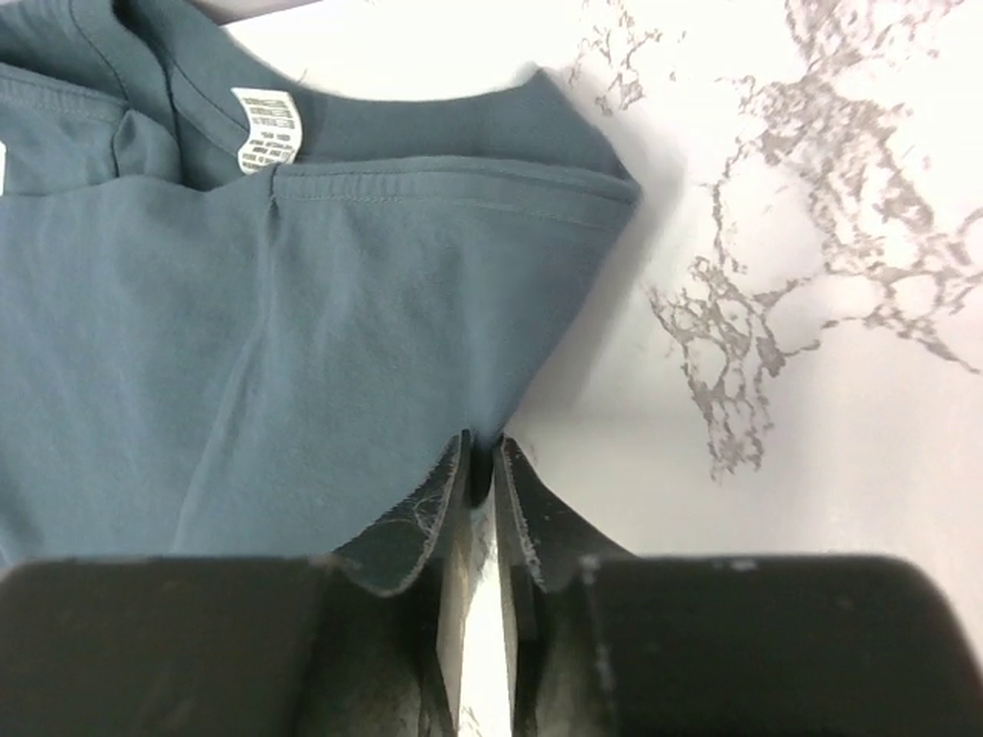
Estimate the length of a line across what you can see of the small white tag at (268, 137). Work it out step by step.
Real size: about 2.2 cm
Endpoints: (265, 91), (271, 163)
Size in the image = sqrt((271 - 265)^2 + (163 - 91)^2) = 72 px
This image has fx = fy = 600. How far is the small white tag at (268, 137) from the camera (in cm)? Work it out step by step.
Distance = focal length * real size / size in the image = 600 * 2.2 / 72 = 18.3 cm
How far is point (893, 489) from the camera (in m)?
0.128
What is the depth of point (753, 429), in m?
0.140
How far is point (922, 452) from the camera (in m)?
0.126
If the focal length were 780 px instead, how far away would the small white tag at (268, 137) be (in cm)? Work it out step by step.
Distance = focal length * real size / size in the image = 780 * 2.2 / 72 = 23.8 cm
